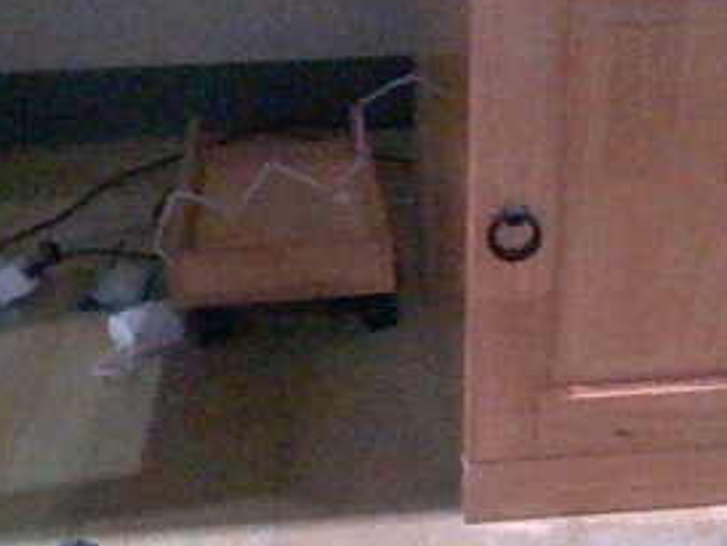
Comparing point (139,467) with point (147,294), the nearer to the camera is point (139,467).
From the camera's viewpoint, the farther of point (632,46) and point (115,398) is point (115,398).
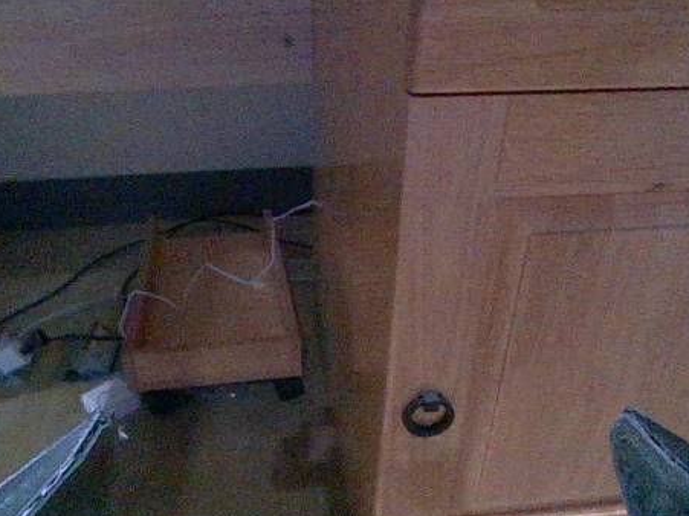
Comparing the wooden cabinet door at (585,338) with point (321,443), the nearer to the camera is the wooden cabinet door at (585,338).
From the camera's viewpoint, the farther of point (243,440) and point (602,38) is point (243,440).
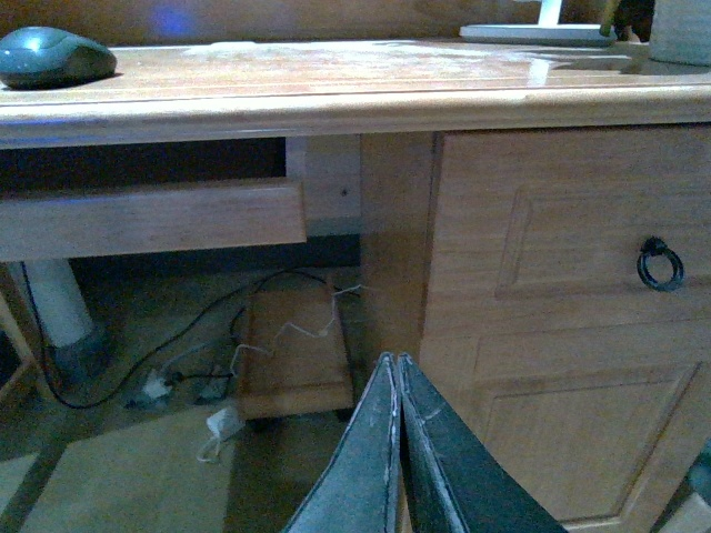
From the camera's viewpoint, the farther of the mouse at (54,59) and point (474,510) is the mouse at (54,59).
